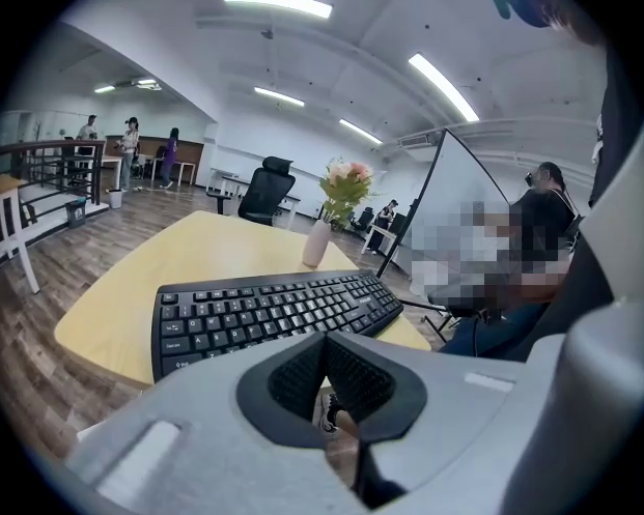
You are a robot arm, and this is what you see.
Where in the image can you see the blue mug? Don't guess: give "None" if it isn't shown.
None

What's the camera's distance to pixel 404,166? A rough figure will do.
421 cm

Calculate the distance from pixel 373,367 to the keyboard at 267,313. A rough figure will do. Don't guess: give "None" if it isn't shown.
17 cm

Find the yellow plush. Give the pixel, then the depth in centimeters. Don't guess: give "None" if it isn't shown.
None

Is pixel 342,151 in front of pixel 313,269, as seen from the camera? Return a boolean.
False

